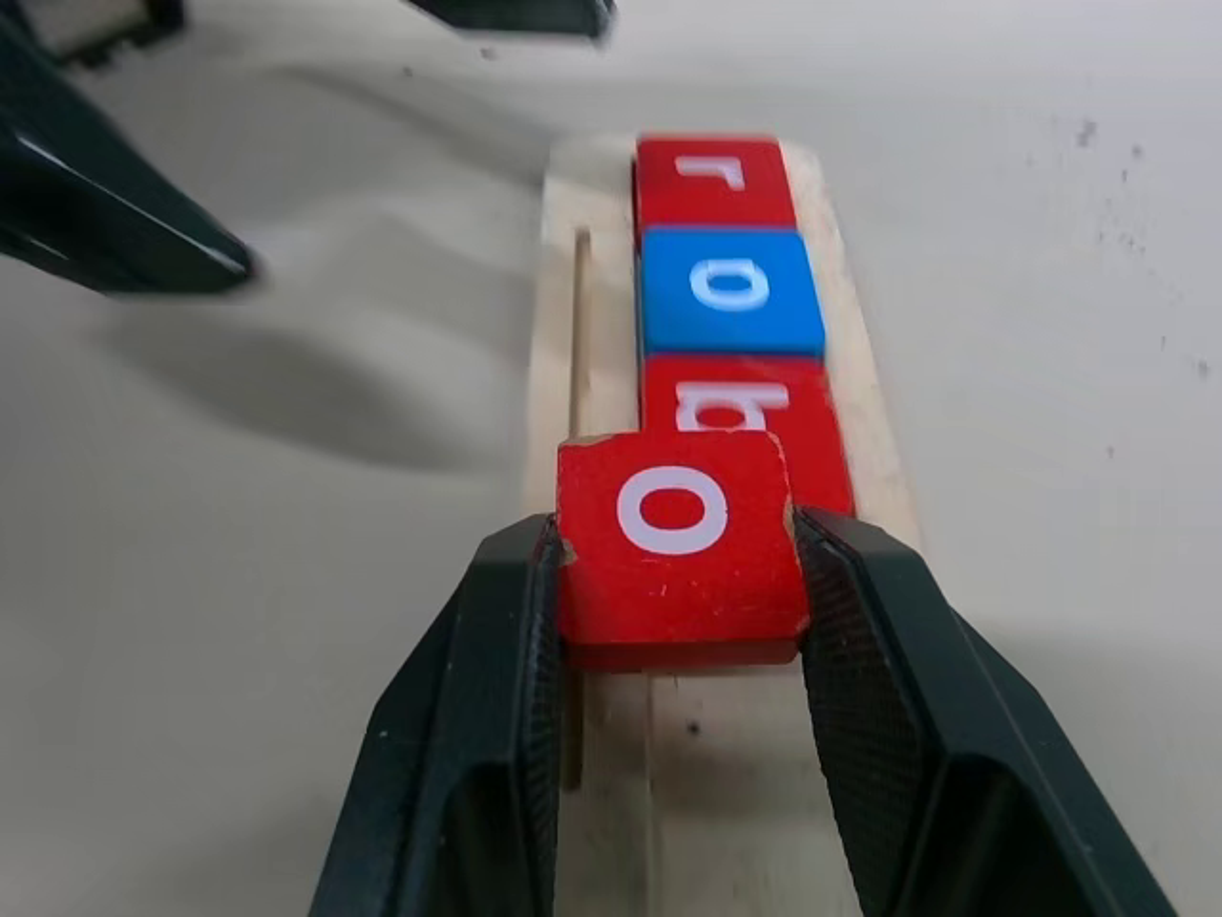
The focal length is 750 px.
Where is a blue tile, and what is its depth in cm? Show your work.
Pixel: (722, 291)
Edges: (640, 291), (815, 294)
Size in pixels = √((815 - 640)² + (294 - 291)²) = 175 px
Physical size ≈ 3.1 cm
Depth = focal length · physical size / size in pixels = 750 · 3.1 / 175 = 13.3 cm
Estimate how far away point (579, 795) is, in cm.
9.3
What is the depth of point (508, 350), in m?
0.139
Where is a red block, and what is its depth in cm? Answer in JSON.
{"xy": [680, 577], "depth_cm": 8.9}
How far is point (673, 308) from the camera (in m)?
0.132
